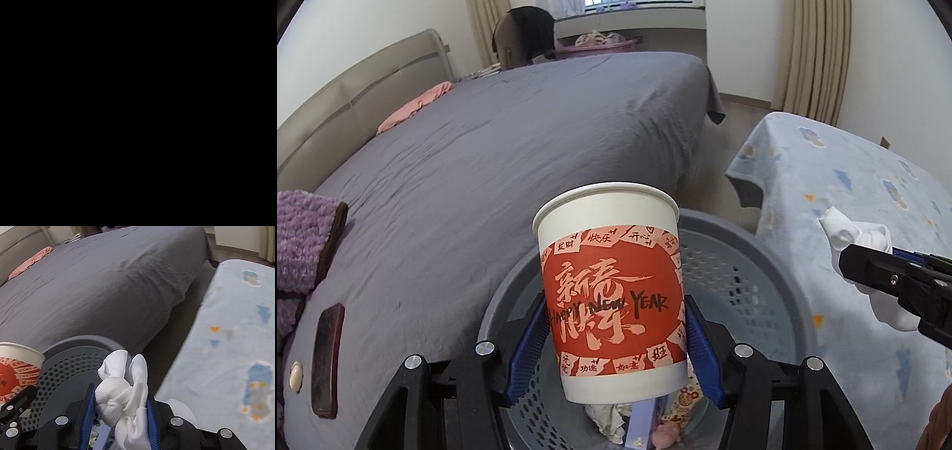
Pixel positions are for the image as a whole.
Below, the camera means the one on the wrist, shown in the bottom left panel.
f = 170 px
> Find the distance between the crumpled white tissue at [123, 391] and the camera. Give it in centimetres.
Maybe 10 centimetres.
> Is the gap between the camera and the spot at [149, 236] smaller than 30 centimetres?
no
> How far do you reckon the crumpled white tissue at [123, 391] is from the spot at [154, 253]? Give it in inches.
About 22 inches, straight-line.
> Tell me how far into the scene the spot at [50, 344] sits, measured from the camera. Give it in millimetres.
Roughly 338 millimetres from the viewpoint.
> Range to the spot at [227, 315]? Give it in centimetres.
Somewhere near 27 centimetres.
